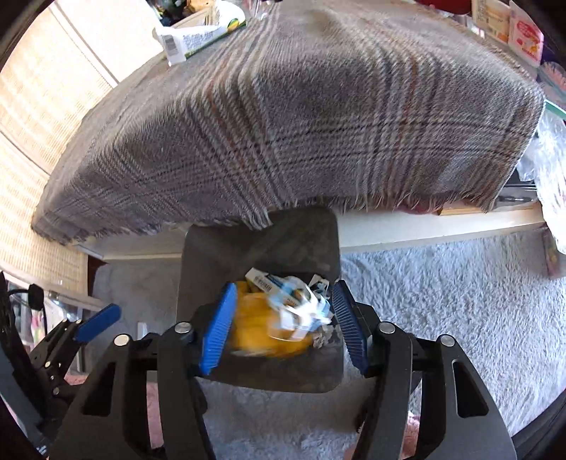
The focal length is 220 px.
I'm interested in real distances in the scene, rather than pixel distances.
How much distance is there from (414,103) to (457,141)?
0.056 metres

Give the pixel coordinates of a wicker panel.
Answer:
(38, 124)

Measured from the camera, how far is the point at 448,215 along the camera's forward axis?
345 mm

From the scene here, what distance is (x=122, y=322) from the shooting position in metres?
0.526

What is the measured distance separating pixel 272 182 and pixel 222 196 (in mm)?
55

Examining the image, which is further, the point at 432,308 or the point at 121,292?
the point at 121,292

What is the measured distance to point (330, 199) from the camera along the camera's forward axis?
0.211m

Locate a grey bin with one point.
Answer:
(258, 243)

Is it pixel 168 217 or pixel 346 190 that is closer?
pixel 346 190

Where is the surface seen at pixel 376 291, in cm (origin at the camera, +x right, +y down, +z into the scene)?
(18.5, 11.3, 38.7)

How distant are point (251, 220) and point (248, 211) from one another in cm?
1.4

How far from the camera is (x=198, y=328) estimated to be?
78 mm

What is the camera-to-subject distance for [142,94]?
173 millimetres

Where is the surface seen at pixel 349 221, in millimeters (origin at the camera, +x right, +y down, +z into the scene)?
(126, -22, 393)

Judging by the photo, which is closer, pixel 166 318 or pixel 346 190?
pixel 346 190

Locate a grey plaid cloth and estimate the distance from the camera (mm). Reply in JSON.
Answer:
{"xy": [301, 124], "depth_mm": 127}

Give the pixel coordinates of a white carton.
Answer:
(191, 38)

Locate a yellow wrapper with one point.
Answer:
[255, 333]

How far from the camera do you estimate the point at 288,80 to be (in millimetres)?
99

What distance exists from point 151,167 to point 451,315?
531 mm

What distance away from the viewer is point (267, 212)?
238 mm

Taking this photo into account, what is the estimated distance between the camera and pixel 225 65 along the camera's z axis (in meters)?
0.118
